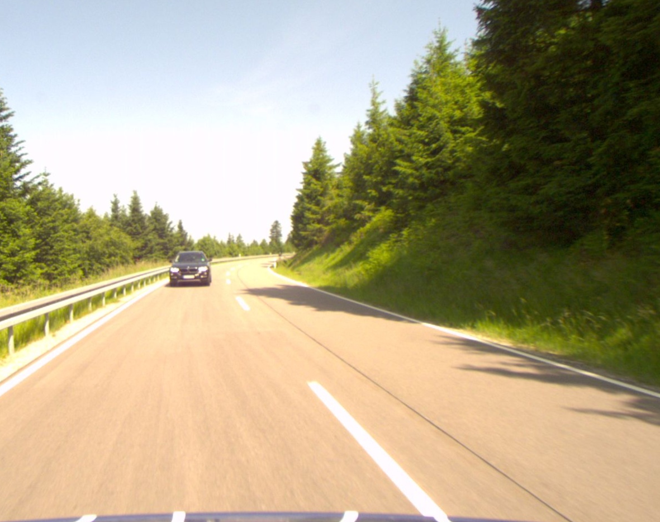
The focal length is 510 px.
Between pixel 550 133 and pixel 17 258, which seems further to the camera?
pixel 17 258

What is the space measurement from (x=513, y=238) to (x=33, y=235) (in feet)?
72.9

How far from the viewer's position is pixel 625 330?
34.8ft

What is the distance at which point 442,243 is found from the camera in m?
20.4

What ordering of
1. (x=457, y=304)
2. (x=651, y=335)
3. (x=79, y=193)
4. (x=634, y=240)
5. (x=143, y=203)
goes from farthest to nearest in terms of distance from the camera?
(x=143, y=203), (x=79, y=193), (x=457, y=304), (x=634, y=240), (x=651, y=335)

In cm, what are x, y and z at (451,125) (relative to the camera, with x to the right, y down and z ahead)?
(508, -628, 2628)

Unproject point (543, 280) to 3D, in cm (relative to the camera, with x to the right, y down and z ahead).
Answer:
(462, 45, 1392)

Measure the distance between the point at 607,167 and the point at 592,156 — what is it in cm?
59

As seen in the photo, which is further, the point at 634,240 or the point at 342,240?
the point at 342,240

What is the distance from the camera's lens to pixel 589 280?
12.9 meters

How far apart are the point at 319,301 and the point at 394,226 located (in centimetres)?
1266

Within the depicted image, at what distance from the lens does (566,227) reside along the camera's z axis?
50.4 feet

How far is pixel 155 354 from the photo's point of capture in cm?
802

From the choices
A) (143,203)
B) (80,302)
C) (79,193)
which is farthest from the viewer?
(143,203)

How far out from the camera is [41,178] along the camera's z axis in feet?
85.2

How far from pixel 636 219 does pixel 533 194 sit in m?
2.04

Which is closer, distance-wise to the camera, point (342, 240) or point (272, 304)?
point (272, 304)

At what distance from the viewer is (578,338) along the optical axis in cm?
1135

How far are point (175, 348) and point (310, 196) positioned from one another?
45.0 metres

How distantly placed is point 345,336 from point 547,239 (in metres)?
6.89

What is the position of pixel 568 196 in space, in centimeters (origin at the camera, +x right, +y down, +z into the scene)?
(484, -141, 1317)

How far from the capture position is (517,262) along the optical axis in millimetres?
15723

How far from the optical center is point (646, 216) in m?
13.7
